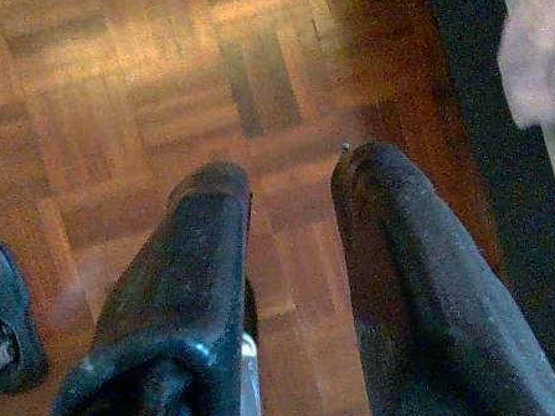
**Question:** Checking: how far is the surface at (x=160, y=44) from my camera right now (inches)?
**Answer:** The range from the camera to the surface at (x=160, y=44) is 26.2 inches.

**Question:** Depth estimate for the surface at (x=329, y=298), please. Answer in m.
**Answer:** Seen from the camera, the surface at (x=329, y=298) lies at a depth of 0.702 meters.

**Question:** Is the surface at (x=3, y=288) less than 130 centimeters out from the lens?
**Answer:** yep

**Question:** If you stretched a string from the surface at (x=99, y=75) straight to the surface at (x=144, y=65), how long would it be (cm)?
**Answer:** The estimated distance from the surface at (x=144, y=65) to the surface at (x=99, y=75) is 6.0 centimeters.

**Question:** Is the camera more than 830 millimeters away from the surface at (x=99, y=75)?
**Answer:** nope

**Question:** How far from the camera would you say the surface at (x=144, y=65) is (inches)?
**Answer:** The surface at (x=144, y=65) sits 26.2 inches from the camera.

